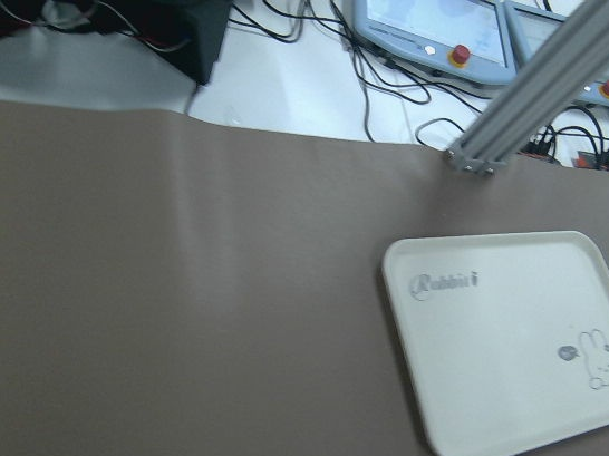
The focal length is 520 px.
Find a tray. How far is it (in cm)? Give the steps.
Position in the image: (527, 357)
Edges: (485, 235), (552, 442)
Size in the image = sqrt((552 - 485)^2 + (442 - 235)^2) = 218 px
Real size ≈ 22.0 cm
Depth = focal length * real size / size in the image = 520 * 22.0 / 218 = 52.5 cm
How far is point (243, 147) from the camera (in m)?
0.497
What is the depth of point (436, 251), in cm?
53.7
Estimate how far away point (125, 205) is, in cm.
42.3
